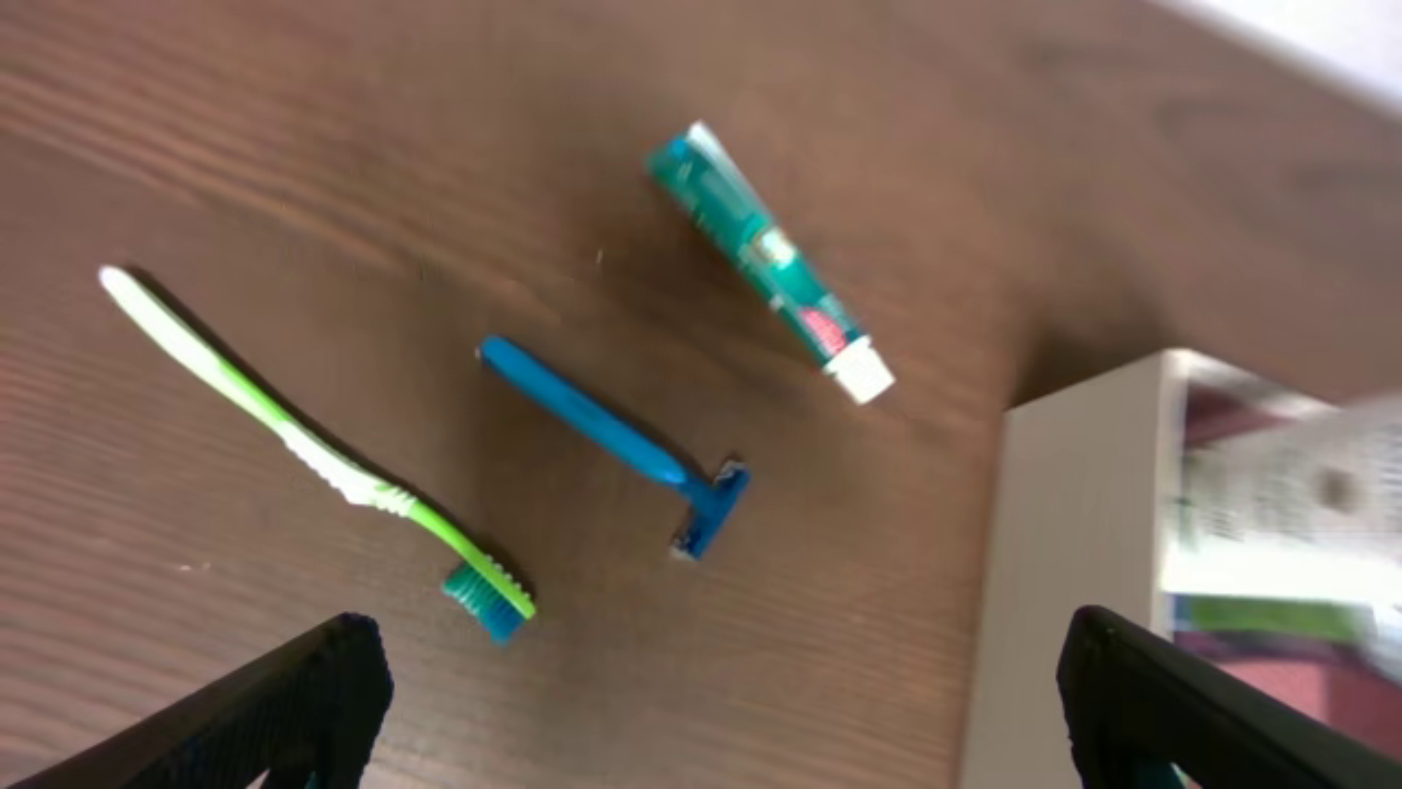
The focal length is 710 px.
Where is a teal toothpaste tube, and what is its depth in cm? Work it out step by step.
Position in the image: (693, 167)
Opposite edges: (673, 143), (886, 387)
Apparent size = √((886 − 673)² + (387 − 143)²) = 324 px
Physical size ≈ 14.1 cm
Depth = focal length × physical size ÷ apparent size = 710 × 14.1 ÷ 324 = 30.9 cm
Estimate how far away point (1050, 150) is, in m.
0.388
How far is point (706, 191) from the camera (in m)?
0.307
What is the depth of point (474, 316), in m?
0.279
